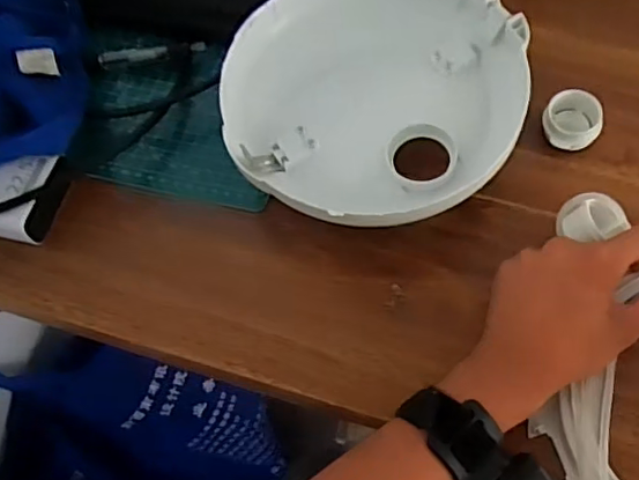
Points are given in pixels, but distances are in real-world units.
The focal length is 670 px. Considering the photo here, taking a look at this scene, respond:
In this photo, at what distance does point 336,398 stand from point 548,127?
0.248m

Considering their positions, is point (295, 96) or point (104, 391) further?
point (104, 391)

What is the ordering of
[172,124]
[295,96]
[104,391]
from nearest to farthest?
[295,96] → [172,124] → [104,391]

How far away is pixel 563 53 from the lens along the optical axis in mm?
525

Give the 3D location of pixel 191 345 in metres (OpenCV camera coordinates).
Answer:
(-0.083, 0.072, 0.451)

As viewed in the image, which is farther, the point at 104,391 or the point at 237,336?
the point at 104,391

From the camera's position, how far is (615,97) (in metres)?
0.507

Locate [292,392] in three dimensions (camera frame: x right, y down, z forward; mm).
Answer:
(-16, 99, 424)

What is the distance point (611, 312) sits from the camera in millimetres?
369

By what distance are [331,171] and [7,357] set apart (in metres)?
0.492

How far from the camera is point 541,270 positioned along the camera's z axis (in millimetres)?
385

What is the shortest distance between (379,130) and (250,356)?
179mm

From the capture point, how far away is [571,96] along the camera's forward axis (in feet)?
1.584

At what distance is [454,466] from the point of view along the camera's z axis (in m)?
0.333

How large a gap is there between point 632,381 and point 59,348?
0.693 metres

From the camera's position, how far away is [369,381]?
421mm

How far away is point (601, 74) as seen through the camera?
0.518 m

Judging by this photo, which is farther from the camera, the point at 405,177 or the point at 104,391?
the point at 104,391

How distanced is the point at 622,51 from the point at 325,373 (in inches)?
13.75

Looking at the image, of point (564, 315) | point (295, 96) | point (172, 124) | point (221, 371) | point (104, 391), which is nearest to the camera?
point (564, 315)

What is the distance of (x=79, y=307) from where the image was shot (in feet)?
1.562

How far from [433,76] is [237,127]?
0.144 meters

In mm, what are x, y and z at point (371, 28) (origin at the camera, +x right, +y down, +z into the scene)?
(40, -150, 503)
